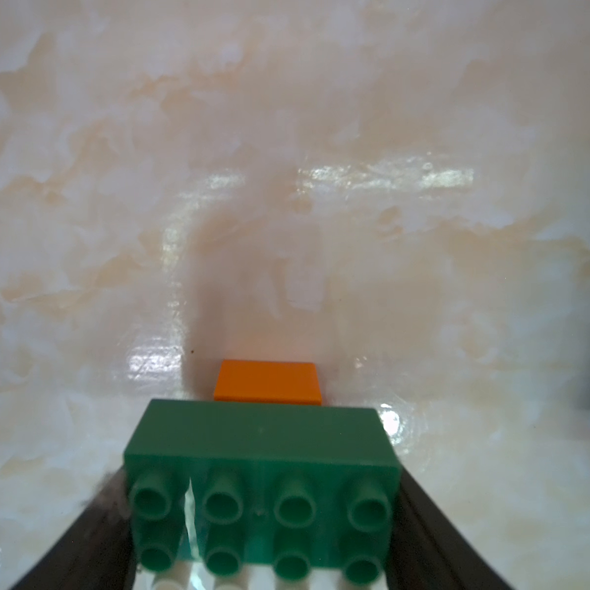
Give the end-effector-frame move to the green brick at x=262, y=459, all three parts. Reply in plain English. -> 0.1 in to the right, 1.1 in up and 0.7 in back to get there.
